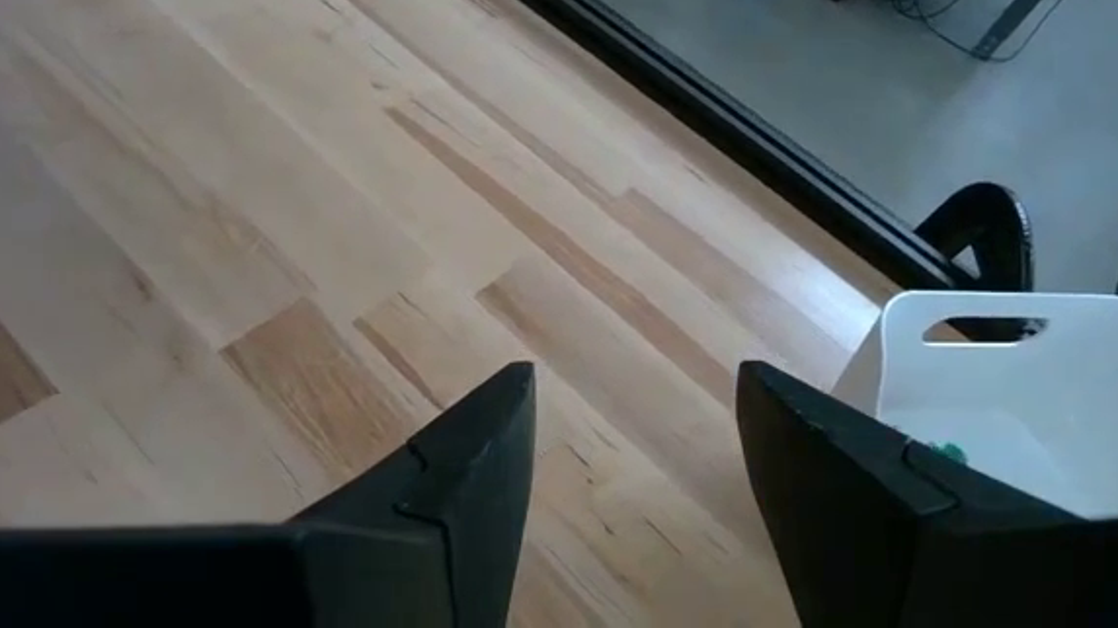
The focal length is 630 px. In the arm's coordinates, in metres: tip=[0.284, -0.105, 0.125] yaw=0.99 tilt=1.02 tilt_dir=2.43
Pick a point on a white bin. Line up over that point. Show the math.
White bin: pixel (1066, 406)
Going straight down, the gripper lands at: (532, 571)
Gap right in the picture ≈ 0.237 m
Gap up in the picture ≈ 0.076 m
Picture right, in the arm's axes = (cos(yaw), sin(yaw)) = (cos(0.99), sin(0.99)) = (0.549, 0.836)
Picture up, in the arm's axes = (-sin(yaw), cos(yaw)) = (-0.836, 0.549)
Move = gap right × picture right + gap up × picture up = 0.237 × (0.549, 0.836) + 0.076 × (-0.836, 0.549) = (0.067, 0.240) m
Target = tip + move = (0.284, -0.105) + (0.067, 0.240) = (0.351, 0.135) m
Length of the move = √(0.067² + 0.240²) = 0.249 m
Lined up before moving (within 0.02 m)? 0.249 ≥ 0.02, so no
